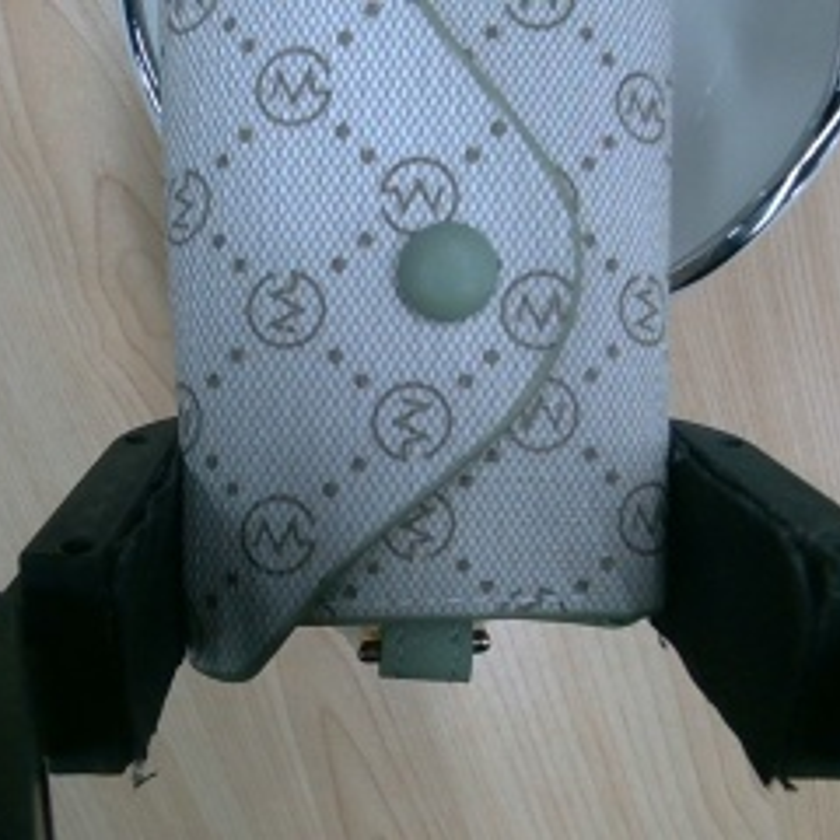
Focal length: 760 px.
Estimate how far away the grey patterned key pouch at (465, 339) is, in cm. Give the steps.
Real span ~ 5.2 cm
Edge pixels: (176, 339), (663, 339)
Apparent span = 663 - 176 = 487 px
Depth = focal length * real span / apparent span = 760 * 5.2 / 487 = 8.1 cm
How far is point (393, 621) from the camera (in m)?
0.082
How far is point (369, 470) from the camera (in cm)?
8.0
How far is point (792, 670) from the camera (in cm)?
6.8
